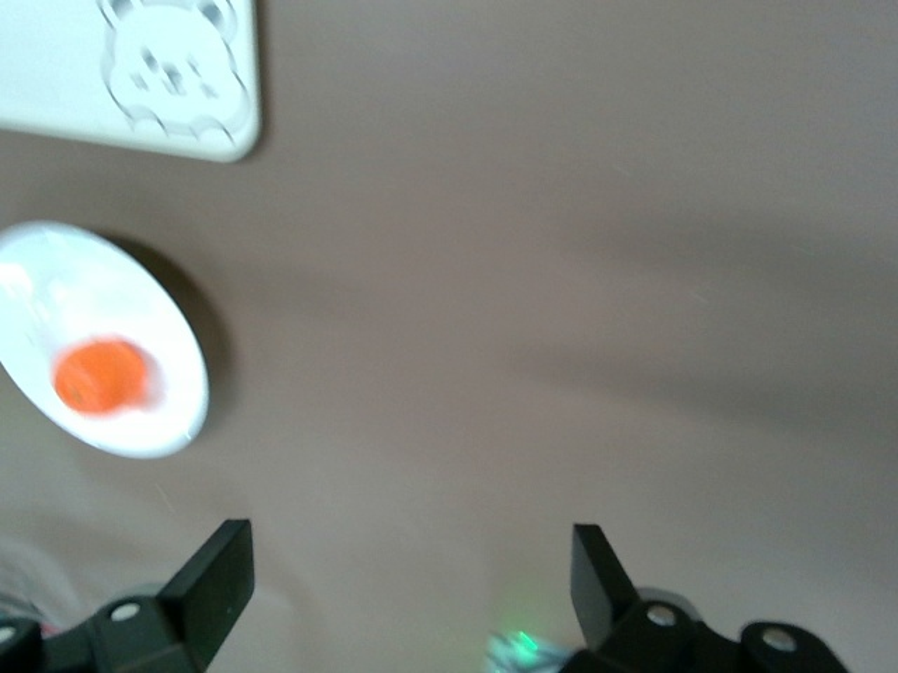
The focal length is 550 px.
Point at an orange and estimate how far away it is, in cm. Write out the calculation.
Pixel: (101, 377)
Edge pixels: (94, 339), (110, 413)
Size in the image = √((110 − 94)² + (413 − 339)²) = 76 px
Actual size ≈ 6.9 cm
Distance from the camera = focal length × actual size ÷ size in the image = 550 × 6.9 ÷ 76 = 49.9 cm
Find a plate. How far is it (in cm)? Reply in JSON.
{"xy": [56, 281], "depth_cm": 48.6}
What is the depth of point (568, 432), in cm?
45.5
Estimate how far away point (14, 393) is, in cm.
58.1
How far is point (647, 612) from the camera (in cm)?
10.5
